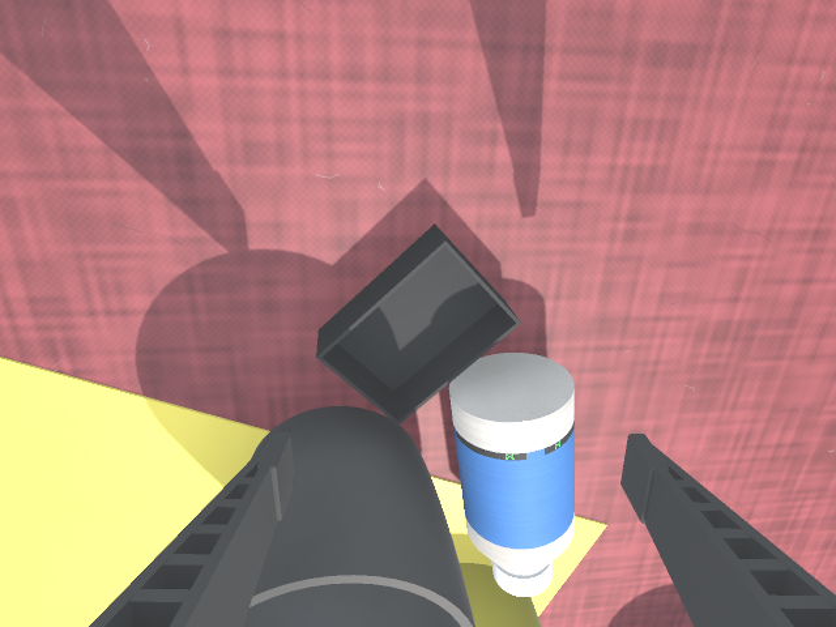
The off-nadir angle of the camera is 26 degrees.
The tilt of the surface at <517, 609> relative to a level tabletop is 90 degrees.
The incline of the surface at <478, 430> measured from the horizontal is 46 degrees.
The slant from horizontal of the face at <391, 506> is 88 degrees.
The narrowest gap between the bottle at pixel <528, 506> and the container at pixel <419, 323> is 0.3 cm.
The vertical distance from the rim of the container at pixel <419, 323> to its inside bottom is 2.3 cm.
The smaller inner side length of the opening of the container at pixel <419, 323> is 4.5 cm.
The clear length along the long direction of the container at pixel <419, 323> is 6.4 cm.
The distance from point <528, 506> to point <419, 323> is 8.8 cm.
